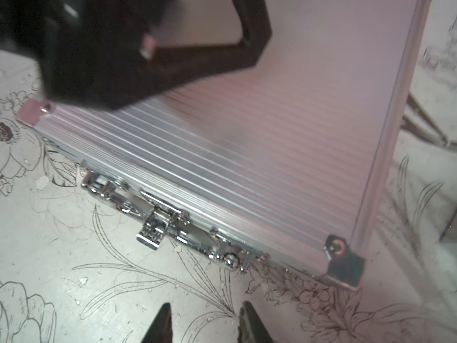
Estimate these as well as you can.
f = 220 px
The move that takes the tool tip to the latch at pixel column 166, row 220, in its own frame, is 2.4 cm to the left, 1.5 cm up and 4.8 cm forward.
